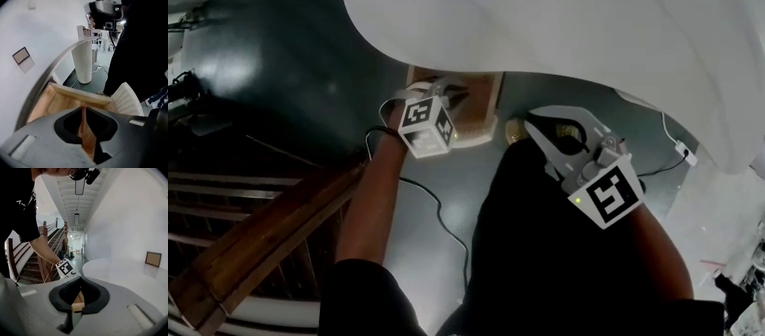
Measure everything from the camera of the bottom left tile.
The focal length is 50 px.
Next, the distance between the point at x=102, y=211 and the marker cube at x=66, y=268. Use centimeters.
170.1 centimeters
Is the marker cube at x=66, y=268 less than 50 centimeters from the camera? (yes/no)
yes
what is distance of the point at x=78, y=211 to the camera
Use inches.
97.0 inches
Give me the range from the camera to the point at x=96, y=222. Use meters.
1.677 meters
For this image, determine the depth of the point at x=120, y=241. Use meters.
0.718 meters
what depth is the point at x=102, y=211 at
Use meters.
1.175 meters
